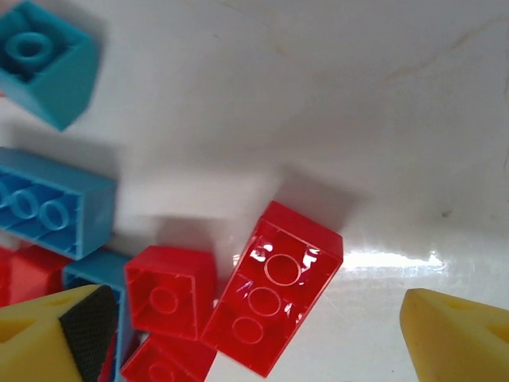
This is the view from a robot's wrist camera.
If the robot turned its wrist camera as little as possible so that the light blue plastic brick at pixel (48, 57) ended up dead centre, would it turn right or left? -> left
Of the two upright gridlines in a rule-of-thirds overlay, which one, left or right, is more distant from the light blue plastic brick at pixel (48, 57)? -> right
